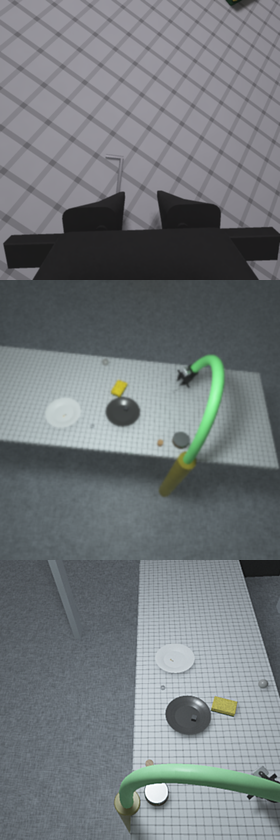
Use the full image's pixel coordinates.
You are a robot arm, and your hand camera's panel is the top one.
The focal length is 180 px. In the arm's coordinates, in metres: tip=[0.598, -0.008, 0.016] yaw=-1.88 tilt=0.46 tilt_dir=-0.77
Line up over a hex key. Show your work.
Hex key: pixel (120, 169)
Where the gripper would land: (131, 191)
Offset right in the image ≈ -0.011 m
Offset up in the image ≈ 0.019 m
Image right, in the arm's axes = (cos(yaw), sin(yaw)) = (cos(-1.88), sin(-1.88)) = (-0.304, -0.953)
Image up, in the arm's axes = (-sin(yaw), cos(yaw)) = (0.953, -0.304)
Move = offset right × image right + offset up × image up = -0.011 × (-0.304, -0.953) + 0.019 × (0.953, -0.304) = (0.021, 0.005) m
Target = tip + move = (0.598, -0.008) + (0.021, 0.005) = (0.619, -0.003) m
Distance to move = √(0.021² + 0.005²) = 0.022 m
Lined up before the move (within 0.02 m)? 0.022 ≥ 0.02, so no
